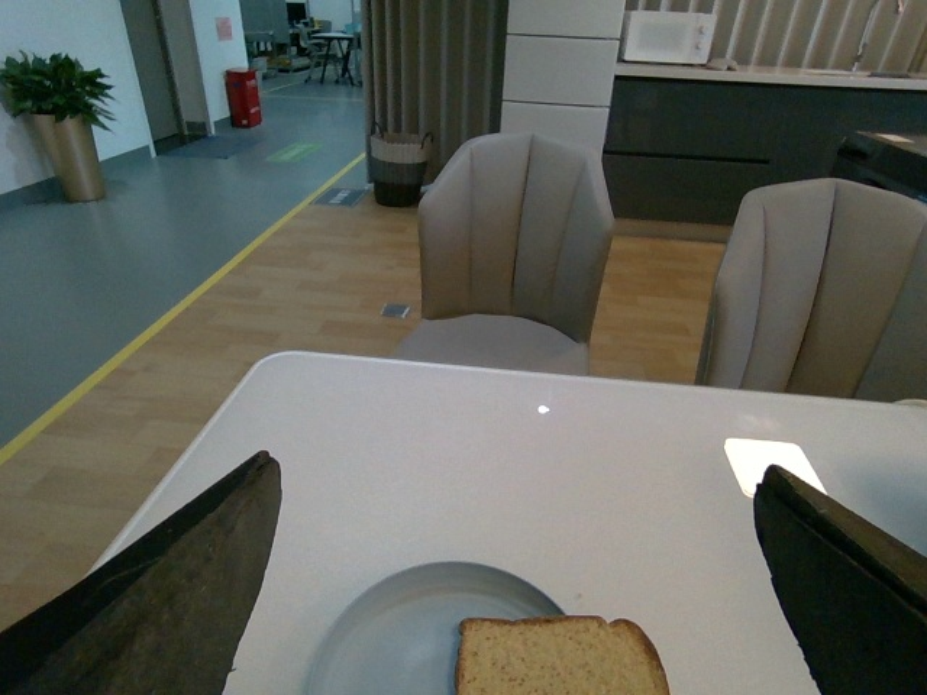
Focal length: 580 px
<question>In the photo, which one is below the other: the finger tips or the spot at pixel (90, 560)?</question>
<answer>the spot at pixel (90, 560)</answer>
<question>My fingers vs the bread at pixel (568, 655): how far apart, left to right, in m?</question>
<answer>right by 0.064 m</answer>
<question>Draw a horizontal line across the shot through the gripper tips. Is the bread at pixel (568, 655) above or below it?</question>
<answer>below</answer>
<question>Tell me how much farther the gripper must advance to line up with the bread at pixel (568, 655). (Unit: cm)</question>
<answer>approx. 16.1 cm</answer>
